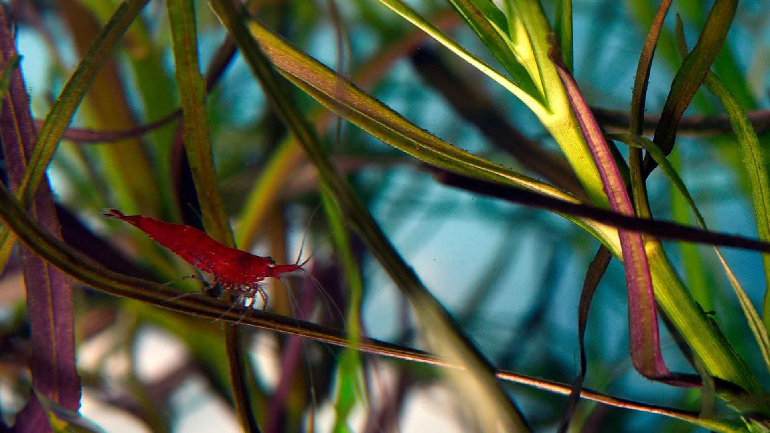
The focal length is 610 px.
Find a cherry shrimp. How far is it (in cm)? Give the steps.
Pixel: (212, 256)
Edges: (105, 210), (311, 275)
Apparent span = √((311 - 105)² + (275 - 210)²) = 216 px
Physical span ≈ 2.7 cm
Depth = focal length · physical span / apparent span = 610 · 2.7 / 216 = 7.6 cm
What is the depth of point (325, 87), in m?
0.058
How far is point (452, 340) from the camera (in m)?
0.042
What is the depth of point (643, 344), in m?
0.048
